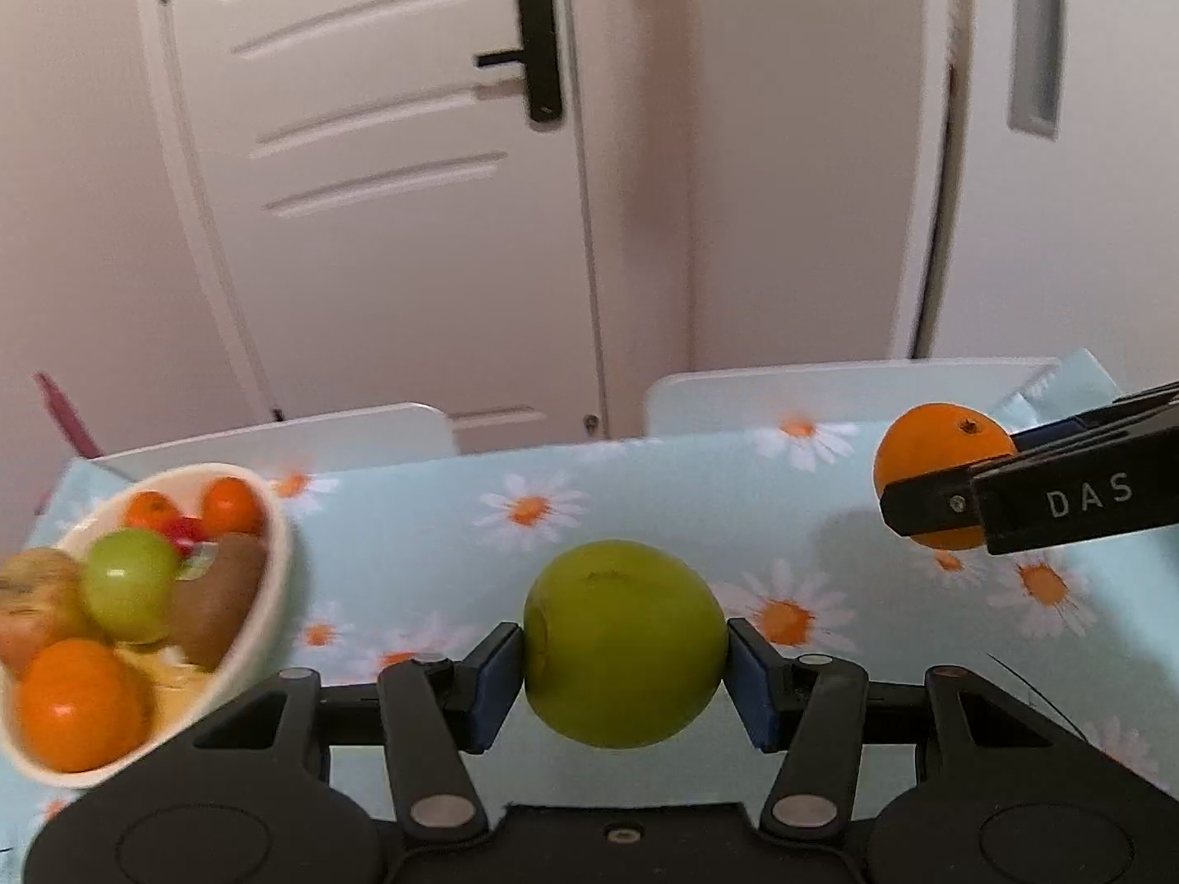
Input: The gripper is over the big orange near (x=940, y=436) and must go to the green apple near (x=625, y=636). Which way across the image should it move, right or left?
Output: Left
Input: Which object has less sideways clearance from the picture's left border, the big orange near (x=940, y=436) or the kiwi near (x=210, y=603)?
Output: The kiwi
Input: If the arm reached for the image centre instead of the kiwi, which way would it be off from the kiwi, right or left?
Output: Right
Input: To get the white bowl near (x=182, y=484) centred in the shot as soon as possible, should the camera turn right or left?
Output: Left
